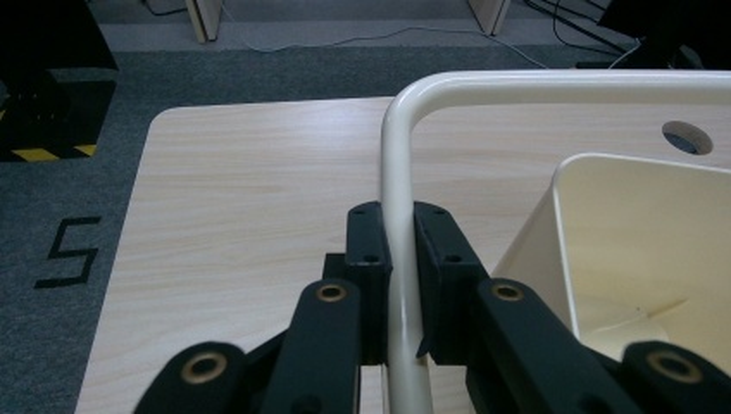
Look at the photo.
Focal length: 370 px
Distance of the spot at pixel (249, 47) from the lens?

It's roughly 147.3 centimeters from the lens.

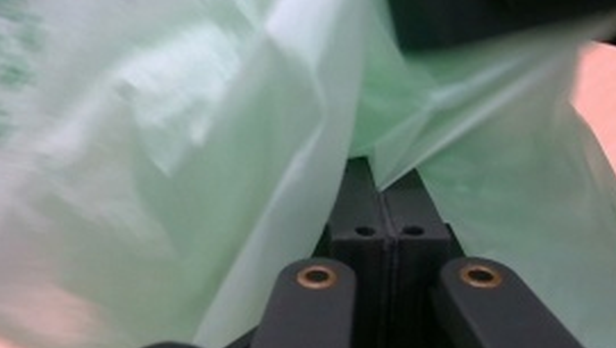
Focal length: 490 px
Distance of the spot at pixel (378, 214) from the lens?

It's roughly 8.6 centimeters from the lens.

